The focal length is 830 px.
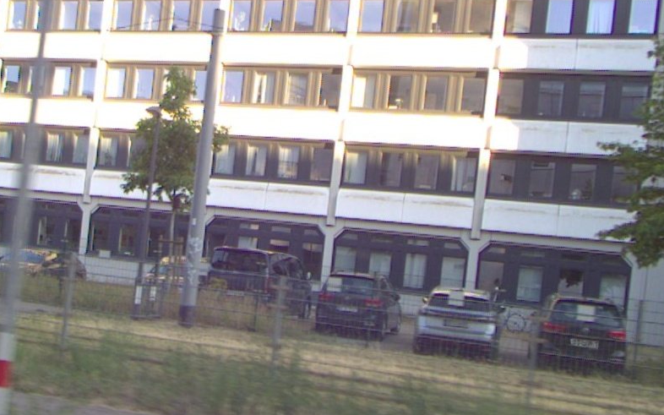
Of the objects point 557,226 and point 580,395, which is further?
point 557,226

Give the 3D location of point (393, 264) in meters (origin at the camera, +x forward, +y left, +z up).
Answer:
(35.97, -2.48, -2.33)

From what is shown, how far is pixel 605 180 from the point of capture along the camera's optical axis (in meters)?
34.6

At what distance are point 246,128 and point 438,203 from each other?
8.99 m

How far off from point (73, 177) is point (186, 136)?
21.3 metres

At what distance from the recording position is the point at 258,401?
7415 millimetres

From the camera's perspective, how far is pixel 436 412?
8150 mm

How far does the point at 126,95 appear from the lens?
39.4m

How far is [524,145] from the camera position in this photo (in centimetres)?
3497

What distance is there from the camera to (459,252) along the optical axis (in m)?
35.5

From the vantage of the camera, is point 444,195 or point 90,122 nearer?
point 444,195

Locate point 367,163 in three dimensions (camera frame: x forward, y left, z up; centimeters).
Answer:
(3661, -142, 179)

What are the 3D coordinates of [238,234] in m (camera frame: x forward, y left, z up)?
(37.54, 4.24, -1.15)

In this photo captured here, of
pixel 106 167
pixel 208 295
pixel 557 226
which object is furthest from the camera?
pixel 106 167

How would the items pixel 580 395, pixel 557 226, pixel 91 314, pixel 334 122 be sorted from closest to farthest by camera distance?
pixel 580 395 < pixel 91 314 < pixel 557 226 < pixel 334 122

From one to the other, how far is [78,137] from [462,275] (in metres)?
19.1

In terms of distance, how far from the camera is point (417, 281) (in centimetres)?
3597

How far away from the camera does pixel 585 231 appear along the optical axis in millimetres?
34165

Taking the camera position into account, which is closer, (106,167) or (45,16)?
(45,16)

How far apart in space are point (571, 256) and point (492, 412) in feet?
92.6

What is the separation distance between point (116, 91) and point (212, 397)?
114ft

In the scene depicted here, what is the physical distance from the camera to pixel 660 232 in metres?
17.6

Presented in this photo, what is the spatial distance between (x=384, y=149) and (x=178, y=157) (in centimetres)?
1664
